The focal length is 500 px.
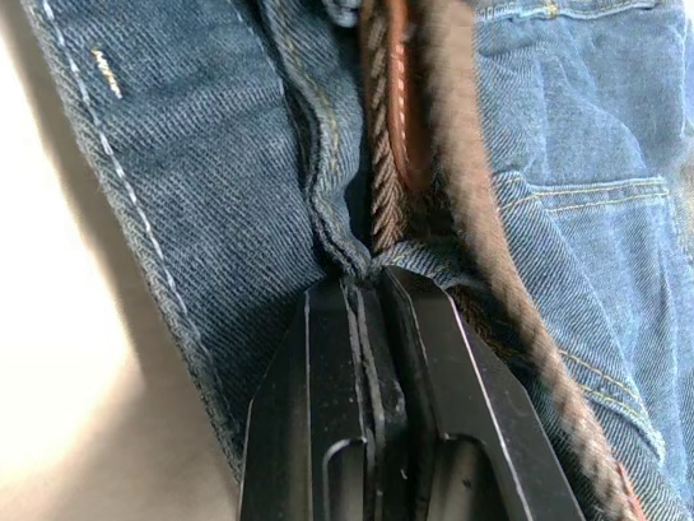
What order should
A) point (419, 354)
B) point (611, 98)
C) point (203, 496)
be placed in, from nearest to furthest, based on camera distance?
point (419, 354) → point (203, 496) → point (611, 98)

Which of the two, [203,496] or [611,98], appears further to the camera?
[611,98]

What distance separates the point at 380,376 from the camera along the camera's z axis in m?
0.068

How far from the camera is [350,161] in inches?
3.85

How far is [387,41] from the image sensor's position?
9.4 centimetres

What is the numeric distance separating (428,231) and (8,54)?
82 mm

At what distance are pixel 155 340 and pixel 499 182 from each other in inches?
3.28

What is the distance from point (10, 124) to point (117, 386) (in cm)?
4.6

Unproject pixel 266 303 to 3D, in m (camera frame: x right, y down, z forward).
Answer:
(-0.014, 0.008, 0.088)

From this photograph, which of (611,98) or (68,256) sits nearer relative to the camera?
(68,256)

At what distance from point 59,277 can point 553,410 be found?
0.086 meters

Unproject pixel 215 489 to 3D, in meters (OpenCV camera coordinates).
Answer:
(-0.024, 0.042, 0.088)

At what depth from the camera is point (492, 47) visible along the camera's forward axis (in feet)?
0.466

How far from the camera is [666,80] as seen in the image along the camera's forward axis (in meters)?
0.268

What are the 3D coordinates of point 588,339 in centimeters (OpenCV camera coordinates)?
(5.8, 1.9, 12.1)

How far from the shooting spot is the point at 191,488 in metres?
0.086

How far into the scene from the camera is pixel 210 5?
9.1 cm

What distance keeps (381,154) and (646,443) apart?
9.0 centimetres

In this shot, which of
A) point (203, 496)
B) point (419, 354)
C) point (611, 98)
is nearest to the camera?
point (419, 354)

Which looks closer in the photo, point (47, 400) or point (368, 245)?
point (47, 400)

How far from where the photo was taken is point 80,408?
78 mm

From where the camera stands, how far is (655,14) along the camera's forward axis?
0.886ft

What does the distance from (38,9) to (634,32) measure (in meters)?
0.280
